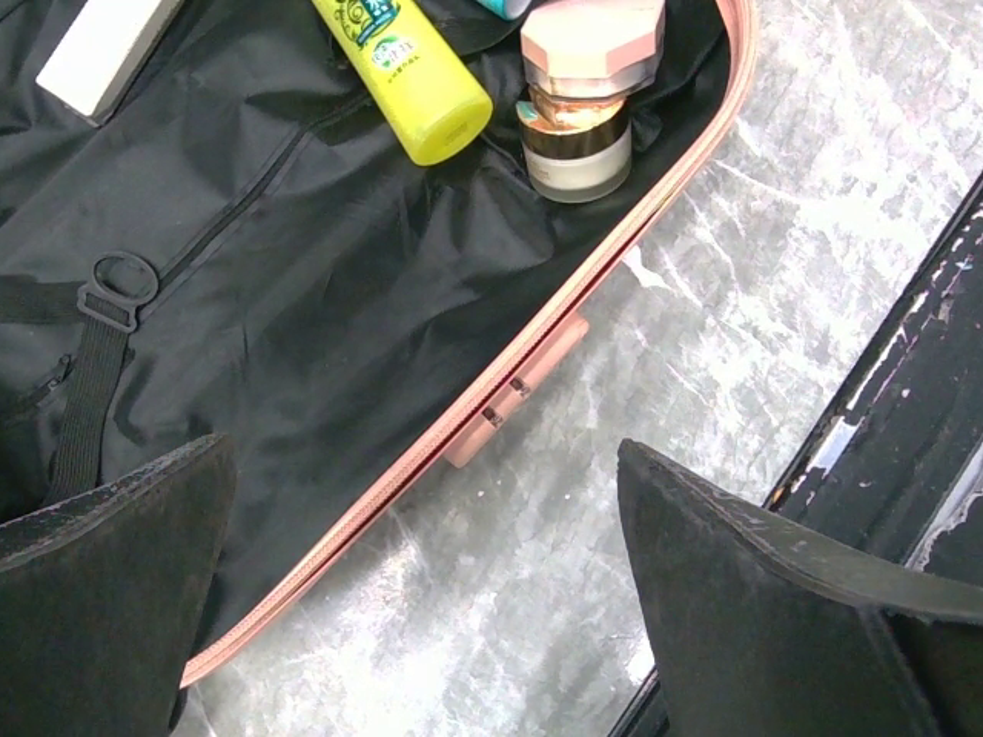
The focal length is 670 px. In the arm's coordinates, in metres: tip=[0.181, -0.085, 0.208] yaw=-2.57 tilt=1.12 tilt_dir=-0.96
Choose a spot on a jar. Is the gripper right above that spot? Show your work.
Jar: pixel (584, 92)
Spot straight below the gripper: (472, 496)
Error right in the image ~ 0.057 m
Error up in the image ~ 0.185 m
Image right, in the arm's axes = (cos(yaw), sin(yaw)) = (cos(-2.57), sin(-2.57)) = (-0.841, -0.541)
Image up, in the arm's axes = (-sin(yaw), cos(yaw)) = (0.541, -0.841)
Move = error right * image right + error up * image up = 0.057 * (-0.841, -0.541) + 0.185 * (0.541, -0.841) = (0.052, -0.186) m
Goal = tip + move = (0.181, -0.085) + (0.052, -0.186) = (0.233, -0.271) m
Length of the move = sqrt(0.052**2 + (-0.186)**2) = 0.193 m
Lined up (within 0.02 m)? 0.193 >= 0.02, so no
